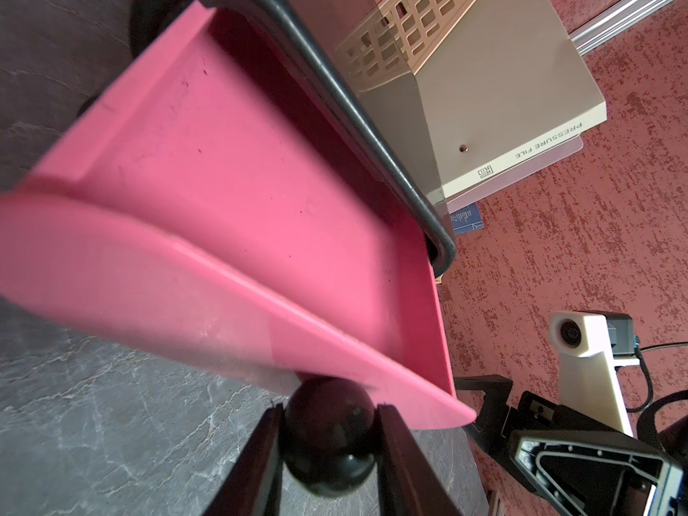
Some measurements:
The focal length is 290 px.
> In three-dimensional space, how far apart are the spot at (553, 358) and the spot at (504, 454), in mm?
410
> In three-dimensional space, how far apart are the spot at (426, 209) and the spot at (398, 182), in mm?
24
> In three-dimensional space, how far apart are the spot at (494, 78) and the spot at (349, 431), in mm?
350
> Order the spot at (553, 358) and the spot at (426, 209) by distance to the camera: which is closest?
spot at (426, 209)
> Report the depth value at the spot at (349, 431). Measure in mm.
76
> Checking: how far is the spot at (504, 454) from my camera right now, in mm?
263
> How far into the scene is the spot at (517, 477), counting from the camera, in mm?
218
